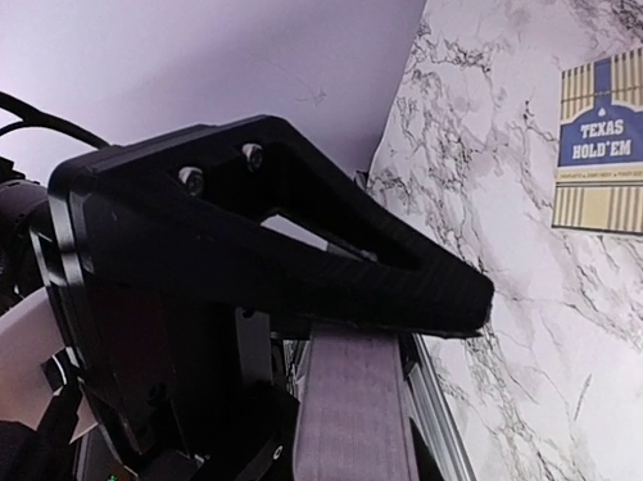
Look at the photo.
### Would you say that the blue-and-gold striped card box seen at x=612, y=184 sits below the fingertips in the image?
no

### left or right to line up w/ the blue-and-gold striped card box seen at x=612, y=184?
right

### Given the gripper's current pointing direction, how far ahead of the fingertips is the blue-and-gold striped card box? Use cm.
10.9

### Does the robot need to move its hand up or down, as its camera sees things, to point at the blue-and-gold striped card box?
up

